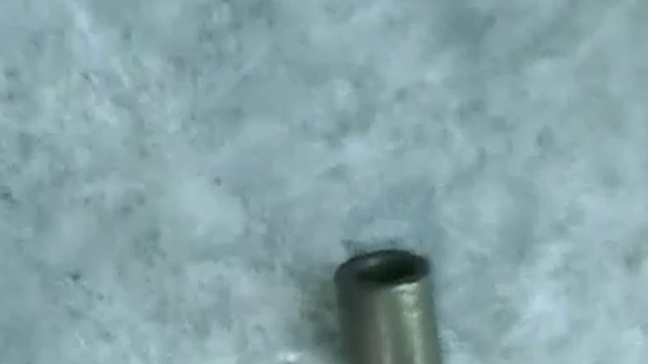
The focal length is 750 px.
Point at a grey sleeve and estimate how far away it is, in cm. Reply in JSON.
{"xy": [392, 344], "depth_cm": 13.5}
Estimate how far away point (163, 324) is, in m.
0.15
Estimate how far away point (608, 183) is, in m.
0.13
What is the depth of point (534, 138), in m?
0.13
